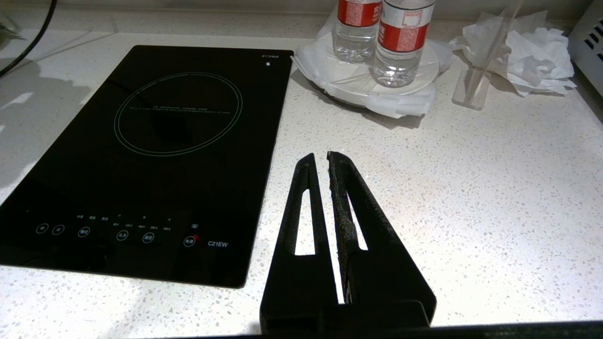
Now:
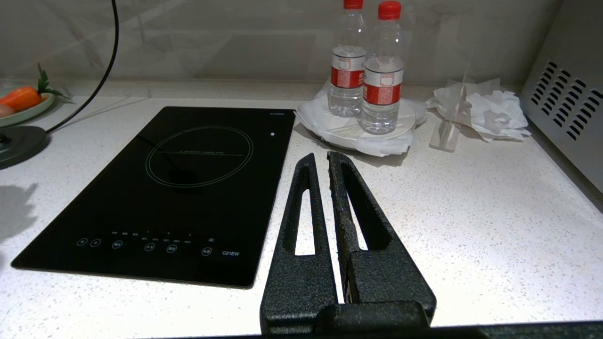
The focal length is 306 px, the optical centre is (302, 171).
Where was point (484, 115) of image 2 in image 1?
[523, 62]
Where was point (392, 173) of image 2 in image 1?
[407, 138]
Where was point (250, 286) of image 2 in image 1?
[242, 285]
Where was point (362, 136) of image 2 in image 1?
[374, 90]
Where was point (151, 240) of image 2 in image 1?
[124, 226]
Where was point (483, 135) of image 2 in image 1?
[517, 88]
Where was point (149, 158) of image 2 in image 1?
[118, 116]
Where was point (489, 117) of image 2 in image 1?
[529, 66]
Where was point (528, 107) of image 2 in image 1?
[579, 51]
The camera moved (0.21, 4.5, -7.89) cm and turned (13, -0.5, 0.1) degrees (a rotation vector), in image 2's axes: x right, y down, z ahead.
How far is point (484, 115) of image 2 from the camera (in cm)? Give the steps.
In image 1: (523, 62)
Lens distortion: small
Corrected for the turn = (523, 62) rotated by (-13, 0.5, -0.1) degrees = (515, 135)
Parallax in x = 515 − 484 = 31 px
Pixels from centre = 515 − 302 = 213 px
Depth = (focal length × move right − pixels from centre × move ahead) / parallax = (306 × 0.21 − 213 × (-7.89)) / 31 = (64.26 − (-1680.57)) / 31 = 1744.83 / 31 = 56.3 cm
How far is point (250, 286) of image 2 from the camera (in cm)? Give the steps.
In image 1: (242, 285)
Lens distortion: small
Corrected for the turn = (242, 285) rotated by (-13, 0.5, -0.1) degrees = (238, 373)
Parallax in y = 373 − 286 = 87 px
Pixels from centre = 373 − 171 = 202 px
Depth = (focal length × move down − pixels from centre × move ahead) / parallax = (306 × 4.5 − 202 × (-7.89)) / 87 = (1377 − (-1593.78)) / 87 = 2970.78 / 87 = 34.1 cm
